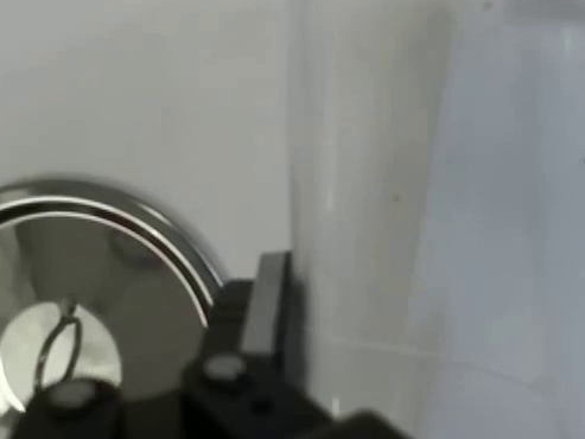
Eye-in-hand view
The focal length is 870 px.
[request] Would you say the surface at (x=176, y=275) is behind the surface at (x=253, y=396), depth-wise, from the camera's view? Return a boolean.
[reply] True
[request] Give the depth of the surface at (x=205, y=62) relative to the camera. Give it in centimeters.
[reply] Around 23.0 centimetres.
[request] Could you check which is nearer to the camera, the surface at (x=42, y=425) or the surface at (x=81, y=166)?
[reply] the surface at (x=42, y=425)
